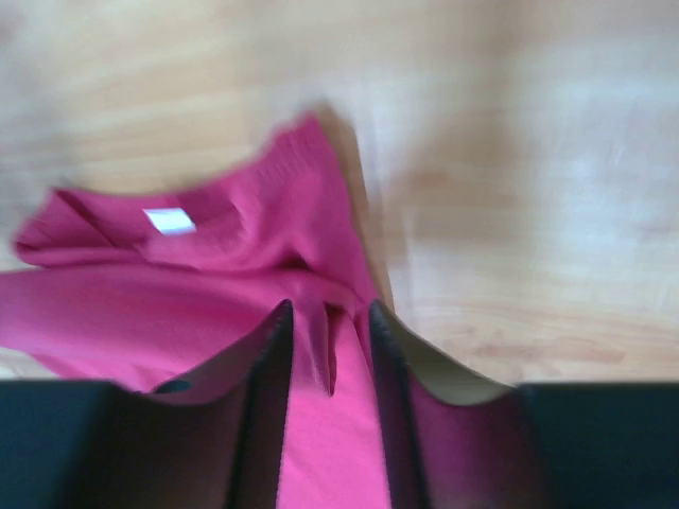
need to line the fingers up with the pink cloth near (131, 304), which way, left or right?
left
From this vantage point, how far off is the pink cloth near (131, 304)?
7.0 in
